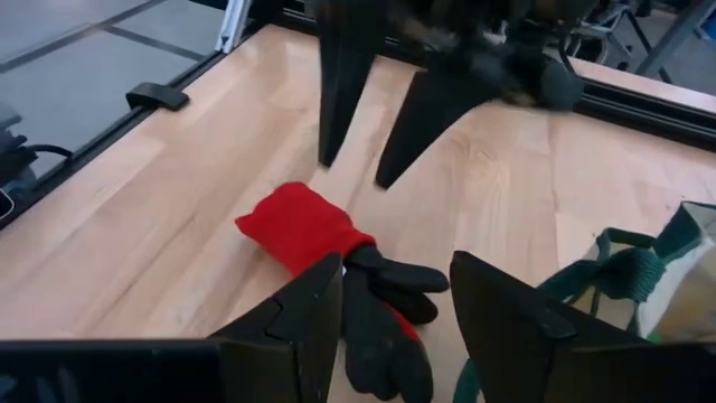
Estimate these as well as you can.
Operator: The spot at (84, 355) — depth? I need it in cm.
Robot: 3.6 centimetres
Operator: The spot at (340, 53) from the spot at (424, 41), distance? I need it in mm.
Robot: 45 millimetres
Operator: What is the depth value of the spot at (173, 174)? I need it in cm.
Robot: 32.5 centimetres
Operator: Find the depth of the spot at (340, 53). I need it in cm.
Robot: 15.4 centimetres
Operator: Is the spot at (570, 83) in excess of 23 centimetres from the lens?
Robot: no
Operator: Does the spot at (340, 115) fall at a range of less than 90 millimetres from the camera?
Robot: no
